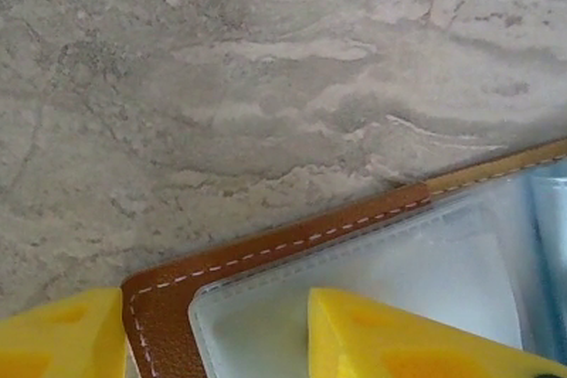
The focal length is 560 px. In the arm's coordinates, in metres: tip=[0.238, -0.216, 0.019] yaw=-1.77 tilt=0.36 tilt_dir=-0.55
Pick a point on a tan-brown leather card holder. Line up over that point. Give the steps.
Tan-brown leather card holder: at (159, 295)
Going straight down, the gripper lands at: (213, 312)
Offset right in the picture ~ -0.010 m
Offset up in the picture ~ 0.003 m
Picture right, in the arm's axes = (cos(yaw), sin(yaw)) = (cos(-1.77), sin(-1.77)) = (-0.198, -0.980)
Picture up, in the arm's axes = (-sin(yaw), cos(yaw)) = (0.980, -0.198)
Move = offset right * picture right + offset up * picture up = -0.010 * (-0.198, -0.980) + 0.003 * (0.980, -0.198) = (0.005, 0.009) m
New position = tip + move = (0.238, -0.216) + (0.005, 0.009) = (0.243, -0.207) m
Distance to move = sqrt(0.005**2 + 0.009**2) = 0.010 m
Lined up to begin with (within 0.02 m)? 0.010 < 0.02, so yes
